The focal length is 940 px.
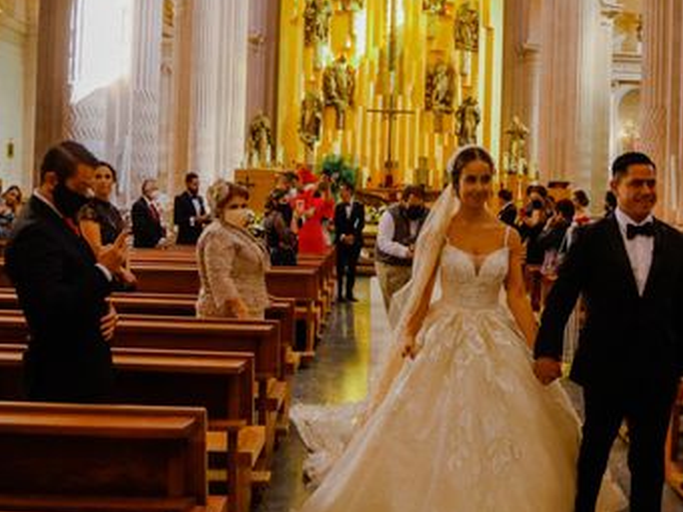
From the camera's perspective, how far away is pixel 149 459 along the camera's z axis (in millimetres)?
3300

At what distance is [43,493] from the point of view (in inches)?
131

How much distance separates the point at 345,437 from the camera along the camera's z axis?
5981 millimetres

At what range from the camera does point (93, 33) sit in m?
12.0

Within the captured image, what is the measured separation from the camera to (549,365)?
4068 mm

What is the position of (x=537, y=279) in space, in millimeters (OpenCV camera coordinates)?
(2328, 273, 11035)

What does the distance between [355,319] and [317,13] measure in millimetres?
20576

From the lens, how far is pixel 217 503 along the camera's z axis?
12.3 ft

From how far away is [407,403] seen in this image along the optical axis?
4.26 m

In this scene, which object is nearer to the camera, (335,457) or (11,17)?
(335,457)

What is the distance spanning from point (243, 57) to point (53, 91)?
1062 cm

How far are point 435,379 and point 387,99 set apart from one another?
27.2 metres

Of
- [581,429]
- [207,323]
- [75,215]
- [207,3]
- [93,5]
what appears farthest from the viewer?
[207,3]

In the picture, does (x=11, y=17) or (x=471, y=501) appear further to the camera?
(x=11, y=17)

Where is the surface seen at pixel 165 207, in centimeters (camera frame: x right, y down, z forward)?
(-327, -94, 1802)

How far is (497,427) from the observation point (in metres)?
4.14

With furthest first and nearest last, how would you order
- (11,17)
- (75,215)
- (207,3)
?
(11,17)
(207,3)
(75,215)

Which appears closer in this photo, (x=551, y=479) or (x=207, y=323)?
(x=551, y=479)

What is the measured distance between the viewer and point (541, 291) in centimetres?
1037

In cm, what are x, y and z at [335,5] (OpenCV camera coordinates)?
(-19, -841, 3124)

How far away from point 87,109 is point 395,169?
1904cm

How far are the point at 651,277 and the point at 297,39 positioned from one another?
95.0ft

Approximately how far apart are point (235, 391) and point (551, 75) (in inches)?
726
